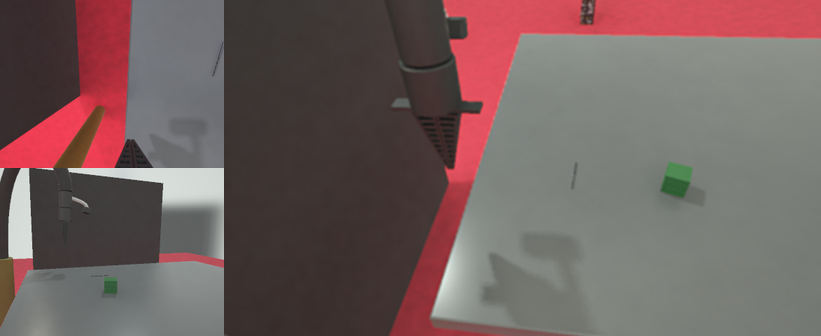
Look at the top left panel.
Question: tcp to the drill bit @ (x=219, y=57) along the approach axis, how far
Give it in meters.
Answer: 0.096m along the approach axis.

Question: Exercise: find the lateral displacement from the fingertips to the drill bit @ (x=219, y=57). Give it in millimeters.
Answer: 164mm to the right, roughly.

